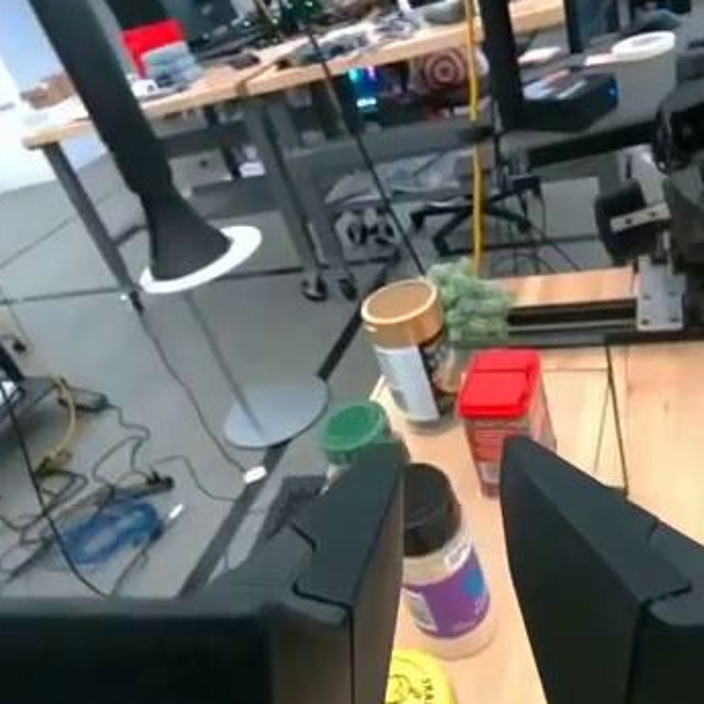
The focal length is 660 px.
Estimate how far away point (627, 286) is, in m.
0.875
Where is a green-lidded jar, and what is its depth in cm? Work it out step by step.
Pixel: (356, 429)
Endpoints: (323, 450), (388, 418)
Span in the image = √((388 - 323)² + (450 - 418)²) = 72 px
Real span ≈ 4.1 cm
Depth = focal length · real span / span in the image = 660 · 4.1 / 72 = 37.6 cm
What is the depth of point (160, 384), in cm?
274.2
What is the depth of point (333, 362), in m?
2.544
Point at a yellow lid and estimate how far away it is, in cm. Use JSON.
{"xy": [419, 686], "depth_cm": 24.6}
